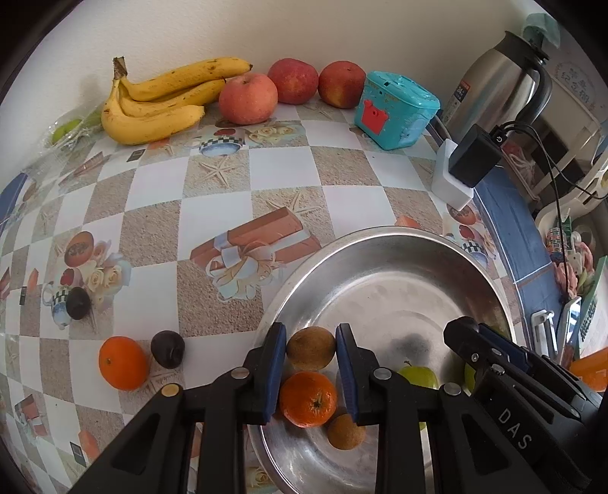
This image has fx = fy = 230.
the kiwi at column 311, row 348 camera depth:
10.9 cm.
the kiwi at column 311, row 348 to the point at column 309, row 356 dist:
0.4 cm.
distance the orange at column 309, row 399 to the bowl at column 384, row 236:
12.1 cm.
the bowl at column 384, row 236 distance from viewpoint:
16.3 cm.
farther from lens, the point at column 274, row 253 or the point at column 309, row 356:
The point at column 274, row 253.
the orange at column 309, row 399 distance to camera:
11.9 cm.
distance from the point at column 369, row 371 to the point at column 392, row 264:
11.7 cm.
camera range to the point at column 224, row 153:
21.3 cm.
